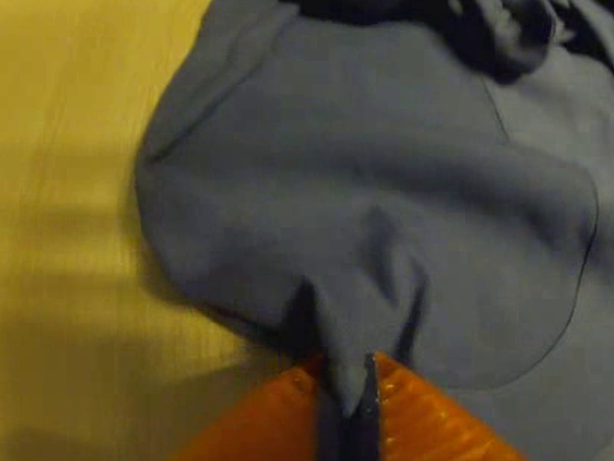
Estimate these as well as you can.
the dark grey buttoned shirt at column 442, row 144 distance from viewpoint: 20 centimetres
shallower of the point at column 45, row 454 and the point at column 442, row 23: The point at column 45, row 454
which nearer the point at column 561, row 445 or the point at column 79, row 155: The point at column 561, row 445
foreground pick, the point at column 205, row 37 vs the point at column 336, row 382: The point at column 336, row 382
